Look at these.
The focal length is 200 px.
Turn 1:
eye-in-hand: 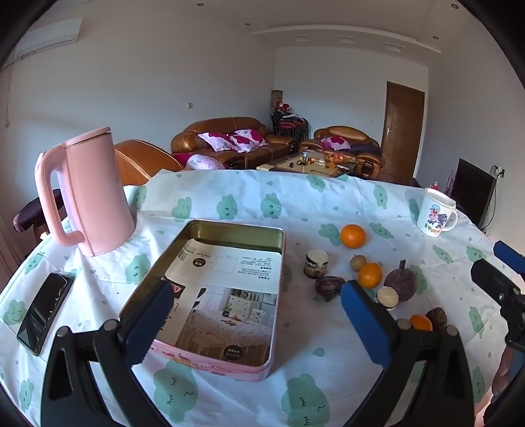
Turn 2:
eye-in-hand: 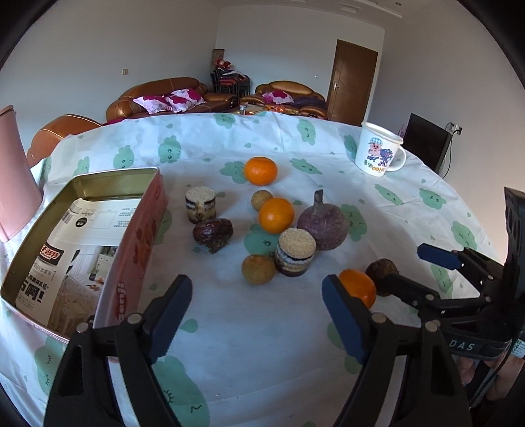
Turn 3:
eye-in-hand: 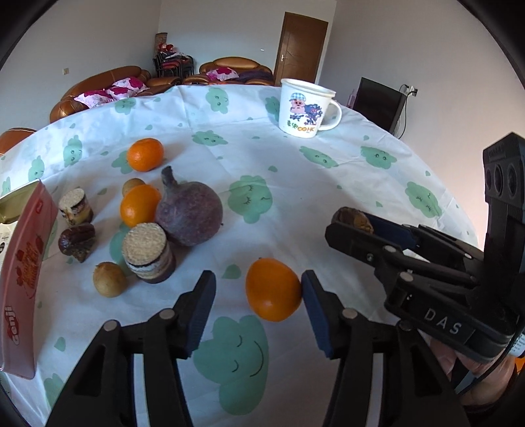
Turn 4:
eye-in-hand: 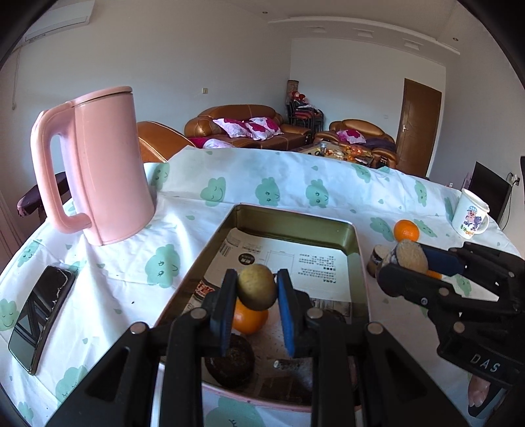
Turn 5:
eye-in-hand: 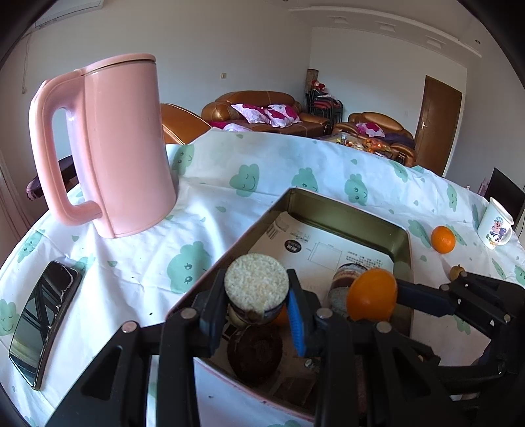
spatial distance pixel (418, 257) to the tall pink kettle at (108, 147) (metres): 0.39
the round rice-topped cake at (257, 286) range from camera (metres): 0.10
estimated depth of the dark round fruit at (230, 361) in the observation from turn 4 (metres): 0.11
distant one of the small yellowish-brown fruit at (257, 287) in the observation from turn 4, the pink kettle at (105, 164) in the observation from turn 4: pink kettle
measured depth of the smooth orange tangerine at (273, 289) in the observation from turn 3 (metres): 0.10
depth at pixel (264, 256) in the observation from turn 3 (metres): 0.15
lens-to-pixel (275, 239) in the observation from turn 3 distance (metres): 0.17
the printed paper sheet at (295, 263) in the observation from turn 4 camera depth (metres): 0.23
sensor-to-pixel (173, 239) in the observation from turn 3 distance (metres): 0.13
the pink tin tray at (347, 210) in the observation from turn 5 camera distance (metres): 0.21
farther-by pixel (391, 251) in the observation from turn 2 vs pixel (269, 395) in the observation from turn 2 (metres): 0.11
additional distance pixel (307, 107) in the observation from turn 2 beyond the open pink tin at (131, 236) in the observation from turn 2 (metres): 2.73
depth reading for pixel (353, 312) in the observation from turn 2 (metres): 0.07
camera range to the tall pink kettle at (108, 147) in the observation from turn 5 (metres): 0.15
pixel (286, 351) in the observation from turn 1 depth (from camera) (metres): 0.17
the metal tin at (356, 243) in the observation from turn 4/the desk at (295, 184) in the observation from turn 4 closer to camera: metal tin
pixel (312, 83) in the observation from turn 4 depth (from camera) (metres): 3.45
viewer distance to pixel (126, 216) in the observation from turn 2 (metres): 0.20
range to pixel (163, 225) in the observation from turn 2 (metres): 0.20
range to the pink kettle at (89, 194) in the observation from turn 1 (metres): 0.24
